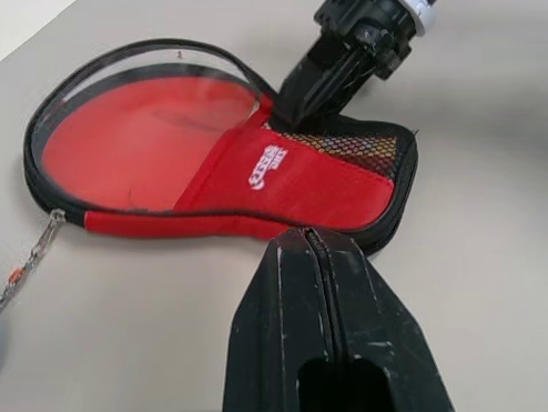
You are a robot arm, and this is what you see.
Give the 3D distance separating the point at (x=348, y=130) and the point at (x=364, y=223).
7.9 centimeters
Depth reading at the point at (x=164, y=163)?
30.0 centimeters
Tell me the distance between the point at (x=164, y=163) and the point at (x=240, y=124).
6.0 centimeters
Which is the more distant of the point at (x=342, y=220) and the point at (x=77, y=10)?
the point at (x=77, y=10)
